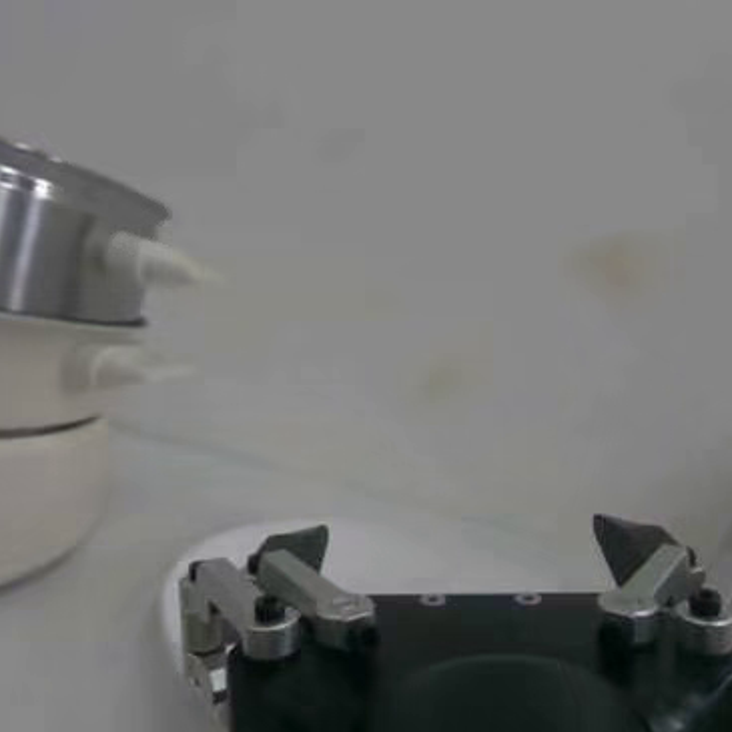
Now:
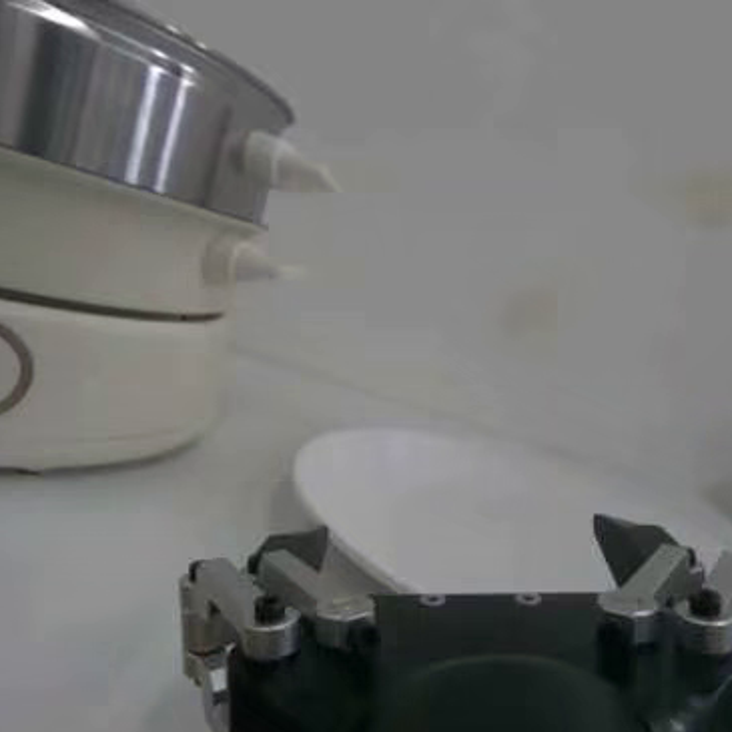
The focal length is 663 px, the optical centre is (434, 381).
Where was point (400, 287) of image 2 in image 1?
[311, 362]
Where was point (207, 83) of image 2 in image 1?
[64, 194]
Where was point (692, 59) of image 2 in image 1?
[590, 133]
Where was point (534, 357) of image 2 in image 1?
[450, 428]
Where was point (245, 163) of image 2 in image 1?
[107, 267]
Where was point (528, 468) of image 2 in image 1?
[438, 551]
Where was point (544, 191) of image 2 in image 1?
[453, 262]
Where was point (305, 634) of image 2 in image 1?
on the gripper
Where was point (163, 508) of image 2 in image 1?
[14, 644]
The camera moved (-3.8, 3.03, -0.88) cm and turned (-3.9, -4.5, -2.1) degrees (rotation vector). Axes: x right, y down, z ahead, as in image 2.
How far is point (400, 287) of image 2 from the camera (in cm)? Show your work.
Same point in image 1: (311, 362)
Lens distortion: small
Without the rotation = (311, 362) rotated by (3.9, 4.5, 2.1) degrees = (365, 314)
Disparity in x = 365 - 400 = -35 px
Pixels from centre = 365 - 434 = -69 px
Depth = (focal length * move right - pixels from centre * move ahead) / disparity = (663 * (-3.8) - (-69) * (-0.88)) / (-35) = (-2519.4 - 60.72) / (-35) = -2580.12 / (-35) = 73.7 cm
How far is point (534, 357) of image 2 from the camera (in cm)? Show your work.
Same point in image 1: (450, 428)
Lens distortion: small
Without the rotation = (450, 428) rotated by (3.9, 4.5, 2.1) degrees = (501, 384)
Disparity in x = 501 - 534 = -33 px
Pixels from centre = 501 - 434 = 67 px
Depth = (focal length * move right - pixels from centre * move ahead) / disparity = (663 * (-3.8) - 67 * (-0.88)) / (-33) = (-2519.4 - (-58.96)) / (-33) = -2460.44 / (-33) = 74.6 cm
